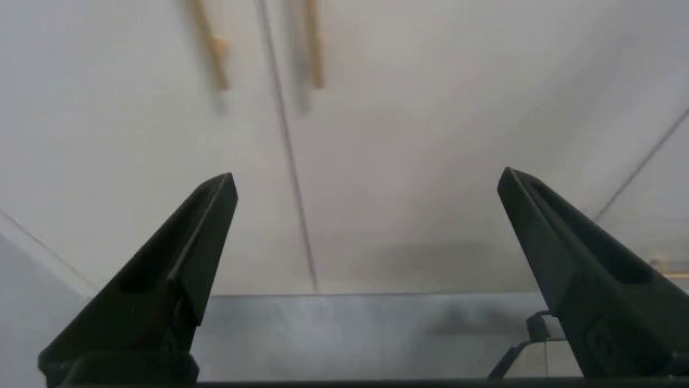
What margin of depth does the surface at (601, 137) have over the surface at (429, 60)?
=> 75 mm, approximately.
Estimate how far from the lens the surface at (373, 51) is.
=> It's roughly 313 mm from the lens.
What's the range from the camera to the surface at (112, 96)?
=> That's 346 mm.
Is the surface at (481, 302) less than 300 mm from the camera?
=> no
